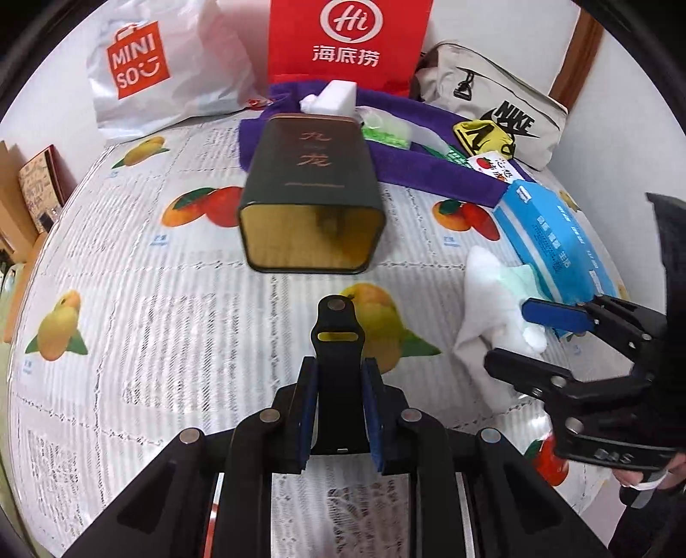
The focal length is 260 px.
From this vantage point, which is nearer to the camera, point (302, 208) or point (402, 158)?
point (302, 208)

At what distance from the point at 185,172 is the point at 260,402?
9.20 inches

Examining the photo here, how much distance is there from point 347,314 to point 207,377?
88 millimetres

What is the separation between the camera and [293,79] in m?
0.29

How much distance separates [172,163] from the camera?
0.22 meters

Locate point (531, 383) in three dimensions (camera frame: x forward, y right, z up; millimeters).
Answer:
(100, 96, -42)

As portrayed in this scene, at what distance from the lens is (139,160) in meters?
0.22

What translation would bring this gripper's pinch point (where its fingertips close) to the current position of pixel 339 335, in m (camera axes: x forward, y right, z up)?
(0.007, 0.001, 0.016)

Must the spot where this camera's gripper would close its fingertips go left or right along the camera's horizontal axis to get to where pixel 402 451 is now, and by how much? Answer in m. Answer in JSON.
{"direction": "right", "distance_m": 0.019}

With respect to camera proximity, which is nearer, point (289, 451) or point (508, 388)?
point (289, 451)

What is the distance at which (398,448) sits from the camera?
0.222 feet

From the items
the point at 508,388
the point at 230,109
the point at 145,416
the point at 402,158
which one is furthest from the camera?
the point at 230,109

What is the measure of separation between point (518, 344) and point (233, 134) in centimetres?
36.0

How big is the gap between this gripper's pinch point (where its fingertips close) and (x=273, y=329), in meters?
0.05

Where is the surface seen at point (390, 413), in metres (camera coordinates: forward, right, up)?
(0.082, 0.018, -0.039)

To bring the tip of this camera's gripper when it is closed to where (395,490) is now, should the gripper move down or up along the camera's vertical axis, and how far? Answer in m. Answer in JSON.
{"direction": "down", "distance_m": 0.071}

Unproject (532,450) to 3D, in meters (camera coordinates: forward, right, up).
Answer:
(0.130, 0.143, -0.112)

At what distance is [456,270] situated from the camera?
20.0cm

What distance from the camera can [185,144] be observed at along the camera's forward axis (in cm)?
24.1

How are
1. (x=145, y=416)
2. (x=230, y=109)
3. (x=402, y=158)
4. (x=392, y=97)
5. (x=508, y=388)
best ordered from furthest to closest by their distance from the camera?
(x=392, y=97) → (x=230, y=109) → (x=402, y=158) → (x=508, y=388) → (x=145, y=416)

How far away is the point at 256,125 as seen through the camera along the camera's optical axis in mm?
186

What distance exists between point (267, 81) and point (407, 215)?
325 millimetres

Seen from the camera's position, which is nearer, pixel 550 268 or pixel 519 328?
pixel 519 328

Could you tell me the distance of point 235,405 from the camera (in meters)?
0.13

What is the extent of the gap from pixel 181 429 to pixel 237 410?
0.120ft

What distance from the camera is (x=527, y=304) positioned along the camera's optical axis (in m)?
0.16

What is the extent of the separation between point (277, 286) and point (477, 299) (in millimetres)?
141
